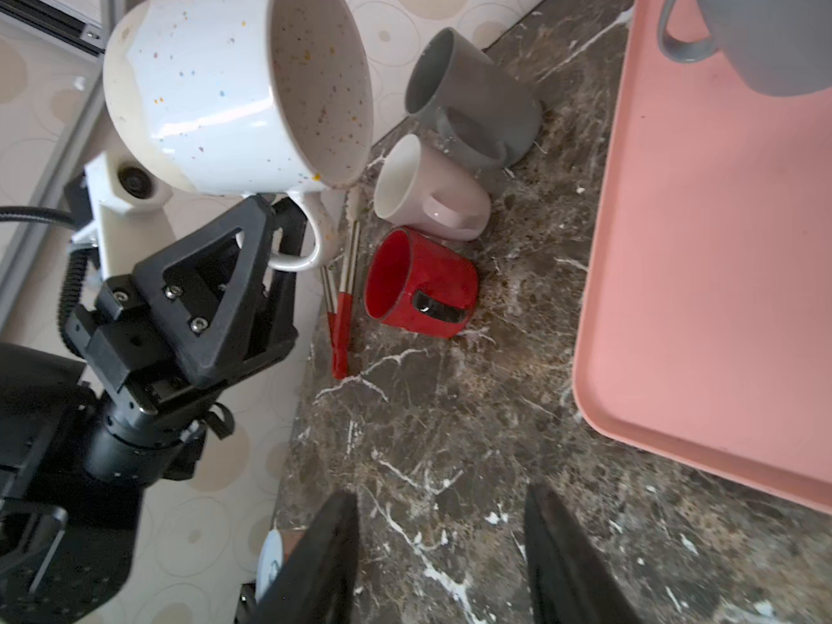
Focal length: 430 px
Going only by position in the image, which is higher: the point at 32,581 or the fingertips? The fingertips are higher in the image.
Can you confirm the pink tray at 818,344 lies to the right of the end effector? yes
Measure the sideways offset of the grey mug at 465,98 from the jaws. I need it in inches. Best guess: 1 in to the right.
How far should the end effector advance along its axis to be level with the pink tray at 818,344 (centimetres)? I'd say 10 cm.
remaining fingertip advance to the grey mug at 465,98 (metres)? Looks like 0.33 m.
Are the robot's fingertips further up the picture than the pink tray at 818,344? No.
